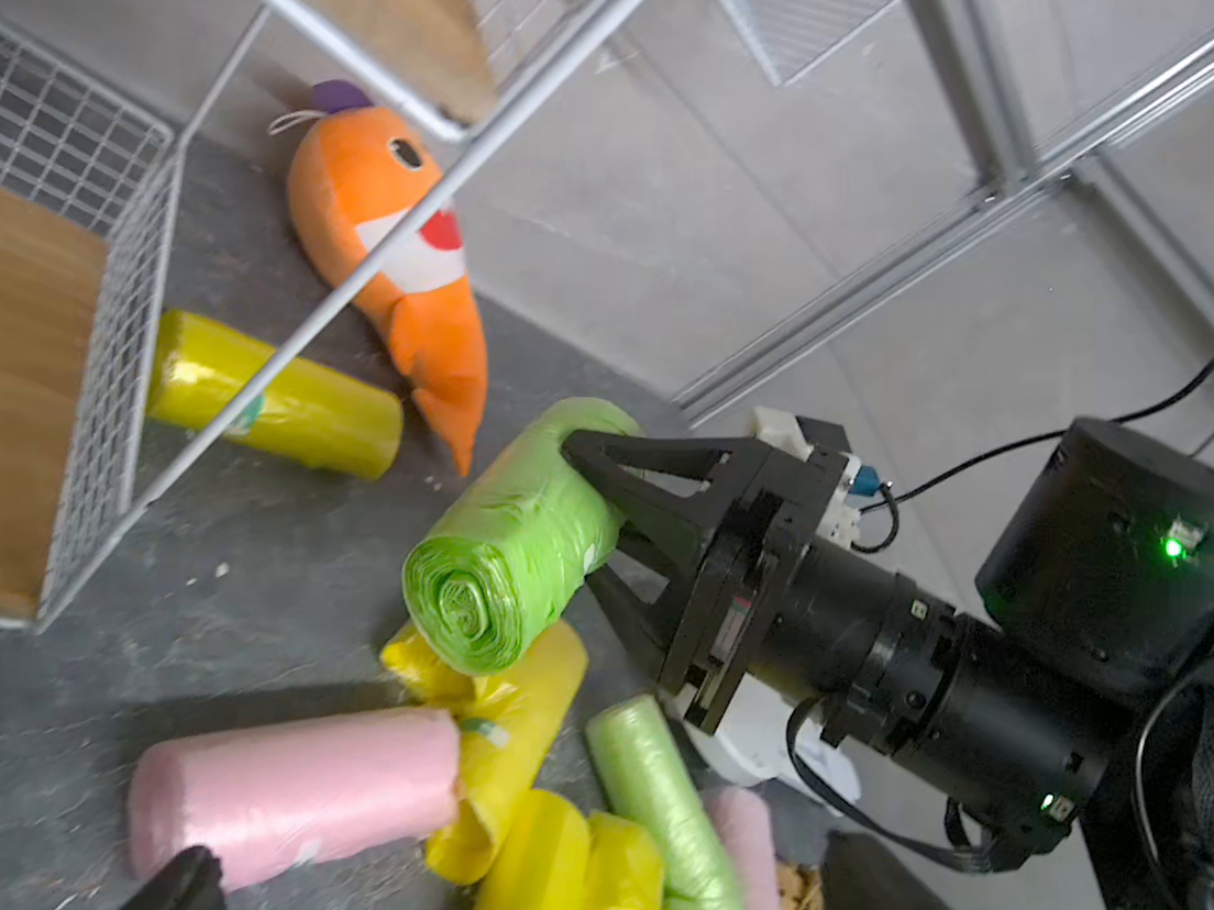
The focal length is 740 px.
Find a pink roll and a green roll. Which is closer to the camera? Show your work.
Pink roll: at (293, 792), depth ≈ 27.7 cm
Green roll: at (527, 532), depth ≈ 23.9 cm
Compare the depths: 23.9 < 27.7
Answer: green roll
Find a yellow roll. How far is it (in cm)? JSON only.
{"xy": [322, 417], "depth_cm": 38.7}
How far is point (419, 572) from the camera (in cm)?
23.8
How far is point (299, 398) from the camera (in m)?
0.38
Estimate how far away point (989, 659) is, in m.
0.23
